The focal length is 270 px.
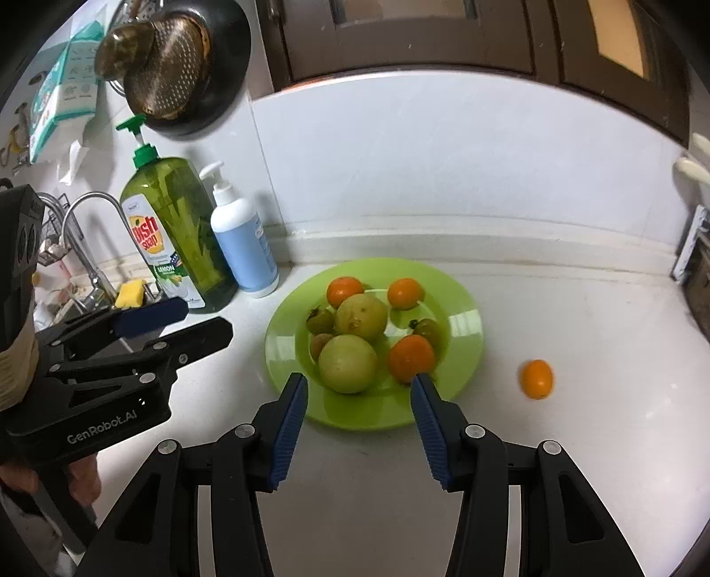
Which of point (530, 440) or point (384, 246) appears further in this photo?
point (384, 246)

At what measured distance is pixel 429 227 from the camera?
1.109 feet

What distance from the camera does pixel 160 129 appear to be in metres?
0.248

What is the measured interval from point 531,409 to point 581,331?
0.127m

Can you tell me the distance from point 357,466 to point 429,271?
0.224 meters

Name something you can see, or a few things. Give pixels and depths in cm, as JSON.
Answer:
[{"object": "green dish-soap bottle", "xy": [177, 235], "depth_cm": 26.4}, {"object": "green plate", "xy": [466, 346], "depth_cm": 23.3}, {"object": "white pump bottle", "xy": [242, 244], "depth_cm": 29.6}]

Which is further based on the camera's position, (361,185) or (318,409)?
(361,185)

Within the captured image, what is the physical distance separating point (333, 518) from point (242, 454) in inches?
5.78

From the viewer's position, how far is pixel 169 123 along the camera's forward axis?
23.6 cm

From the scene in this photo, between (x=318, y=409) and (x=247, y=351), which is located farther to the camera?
(x=247, y=351)

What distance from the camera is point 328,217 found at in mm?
359

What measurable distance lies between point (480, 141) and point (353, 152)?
0.494ft

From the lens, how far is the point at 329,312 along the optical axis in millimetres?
280

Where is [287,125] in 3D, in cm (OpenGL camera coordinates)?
(-8.6, 21.7, -27.1)

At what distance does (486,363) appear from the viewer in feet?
0.775

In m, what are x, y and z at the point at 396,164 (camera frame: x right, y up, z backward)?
(0.045, 0.167, -0.292)

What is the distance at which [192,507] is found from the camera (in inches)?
2.05

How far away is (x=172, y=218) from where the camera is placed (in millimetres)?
252
